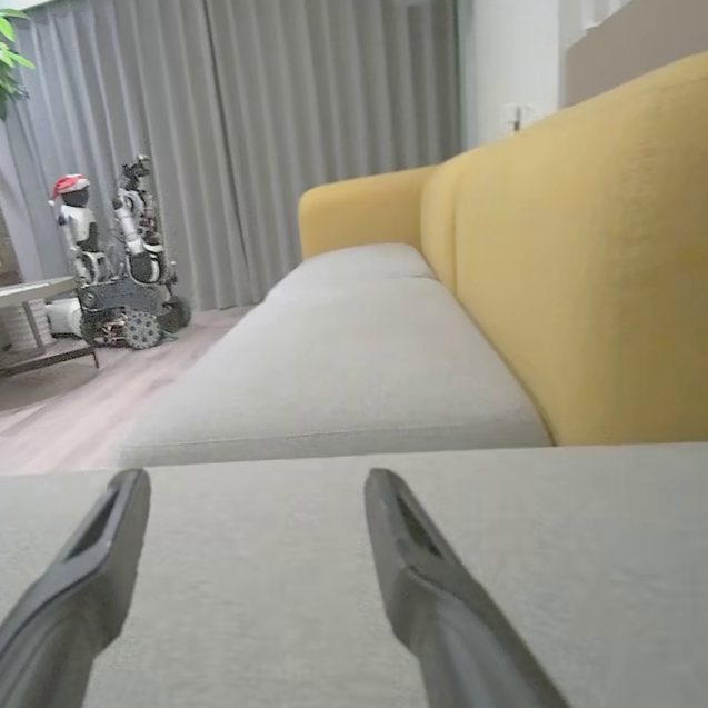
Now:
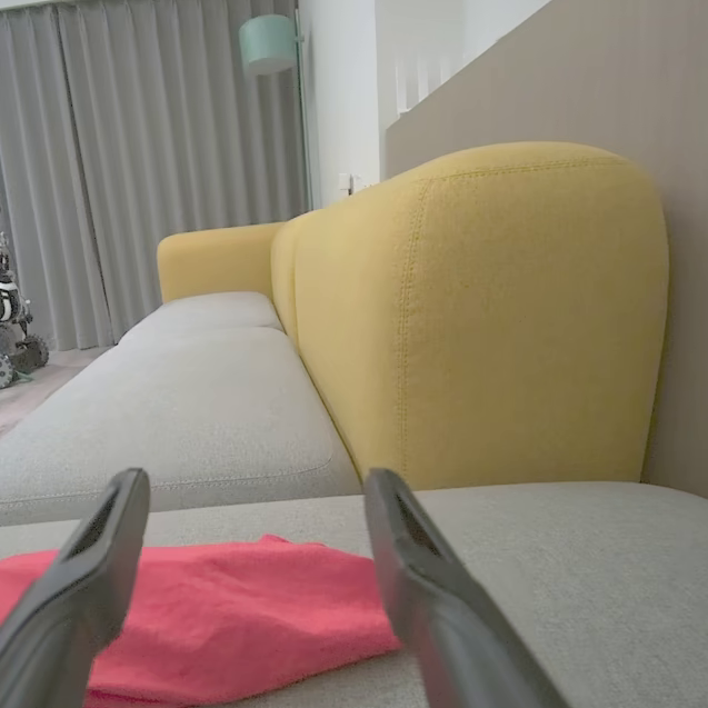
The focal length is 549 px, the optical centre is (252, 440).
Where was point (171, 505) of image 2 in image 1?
[347, 451]
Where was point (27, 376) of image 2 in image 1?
[172, 335]
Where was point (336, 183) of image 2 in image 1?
[499, 117]
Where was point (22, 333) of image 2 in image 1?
[168, 294]
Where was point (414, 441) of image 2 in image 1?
[629, 387]
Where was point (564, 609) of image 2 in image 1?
out of view
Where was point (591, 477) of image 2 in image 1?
out of view
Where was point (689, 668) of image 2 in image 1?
out of view
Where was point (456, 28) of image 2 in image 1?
out of view
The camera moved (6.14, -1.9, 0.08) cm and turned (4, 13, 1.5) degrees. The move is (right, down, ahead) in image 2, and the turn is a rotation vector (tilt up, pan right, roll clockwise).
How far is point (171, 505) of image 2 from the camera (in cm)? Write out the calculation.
Same point in image 1: (347, 451)
Lens distortion: small
With the camera's turn undone = (347, 451) rotated by (-4, -13, -1.5) degrees = (222, 488)
Parallax in x = 222 - 171 = 51 px
Pixels from centre = 222 - 252 = -30 px
Depth = (focal length * move right - pixels from centre * move ahead) / parallax = (549 * 6.14 - (-30) * 0.08) / 51 = (3370.86 - (-2.4)) / 51 = 3373.26 / 51 = 66.1 cm
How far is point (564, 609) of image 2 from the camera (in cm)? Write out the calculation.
Same point in image 1: out of view, so can't triangulate
Depth ~ 32.8 cm
